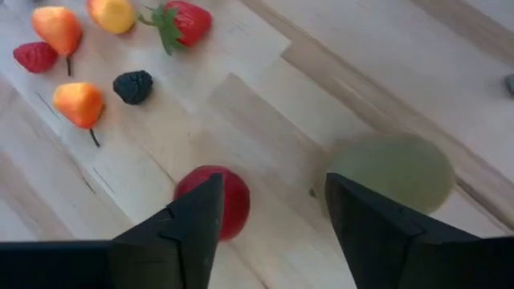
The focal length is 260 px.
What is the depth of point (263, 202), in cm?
17.9
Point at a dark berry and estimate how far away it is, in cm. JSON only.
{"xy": [132, 83], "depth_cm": 18.7}
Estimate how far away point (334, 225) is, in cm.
9.8
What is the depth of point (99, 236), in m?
0.20
